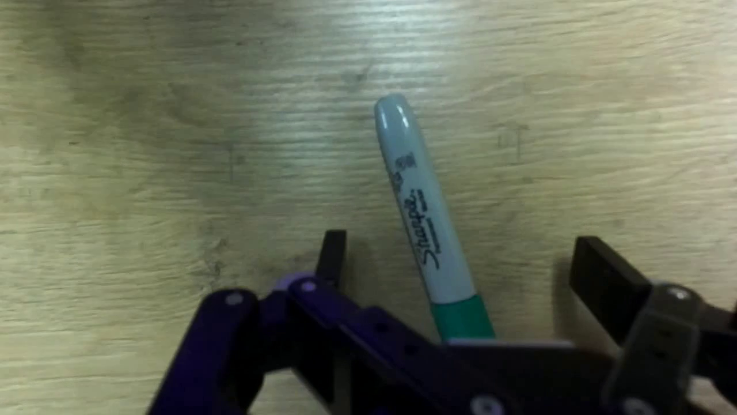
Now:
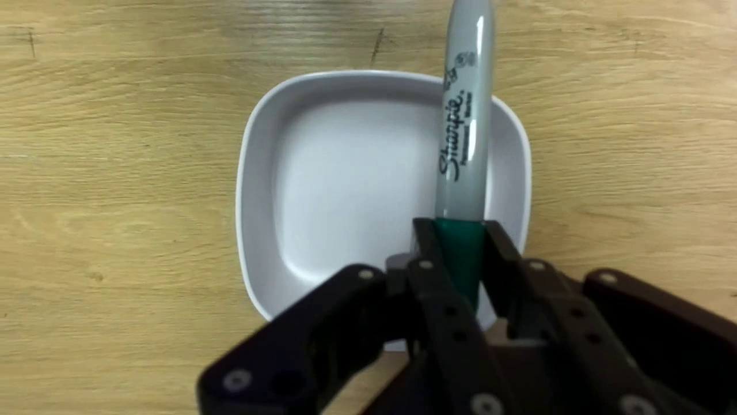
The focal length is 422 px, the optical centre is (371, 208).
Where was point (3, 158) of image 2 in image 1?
out of view
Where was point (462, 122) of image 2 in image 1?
moved
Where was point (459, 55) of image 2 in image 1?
moved
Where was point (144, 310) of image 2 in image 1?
out of view
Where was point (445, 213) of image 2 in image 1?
moved
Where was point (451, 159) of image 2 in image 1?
moved
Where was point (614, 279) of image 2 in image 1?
on the gripper
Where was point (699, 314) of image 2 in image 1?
on the gripper
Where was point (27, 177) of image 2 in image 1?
out of view
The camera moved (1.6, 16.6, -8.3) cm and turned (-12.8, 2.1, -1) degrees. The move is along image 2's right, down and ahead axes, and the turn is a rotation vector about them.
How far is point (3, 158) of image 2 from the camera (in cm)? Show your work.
Same point in image 1: out of view, so can't triangulate
Estimated depth ≈ 31.4 cm
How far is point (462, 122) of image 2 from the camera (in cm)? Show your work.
Same point in image 1: it moved, so can't triangulate
Estimated depth ≈ 16.1 cm
